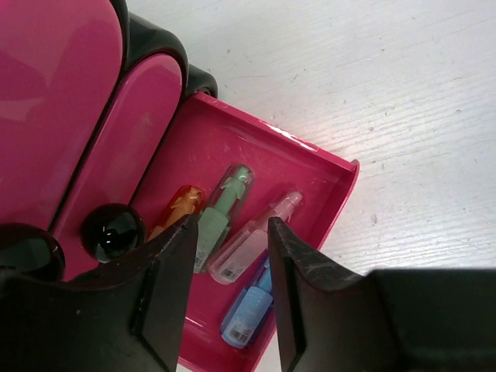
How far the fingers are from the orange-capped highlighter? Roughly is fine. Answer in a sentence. The distance separating the orange-capped highlighter from the fingertips is 76 millimetres.
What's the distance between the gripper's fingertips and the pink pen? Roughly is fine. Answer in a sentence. The gap from the gripper tips to the pink pen is around 70 millimetres.
